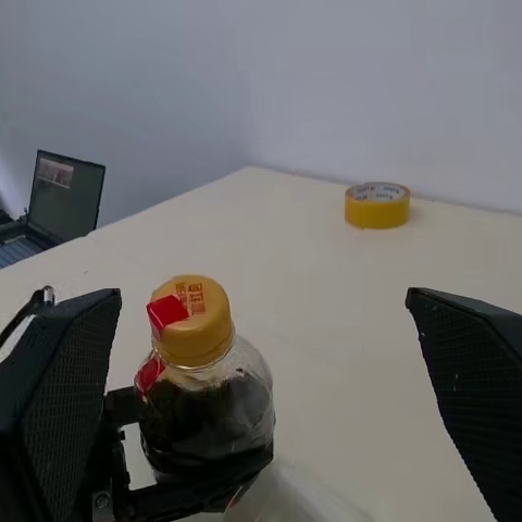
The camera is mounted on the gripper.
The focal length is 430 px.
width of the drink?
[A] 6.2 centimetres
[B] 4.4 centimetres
[A]
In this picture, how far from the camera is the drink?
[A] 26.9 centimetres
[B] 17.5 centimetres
[B]
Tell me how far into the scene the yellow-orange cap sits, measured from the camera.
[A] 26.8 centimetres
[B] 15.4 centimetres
[B]
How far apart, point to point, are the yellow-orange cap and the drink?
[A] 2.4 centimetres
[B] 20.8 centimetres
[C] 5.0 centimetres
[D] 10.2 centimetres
[C]
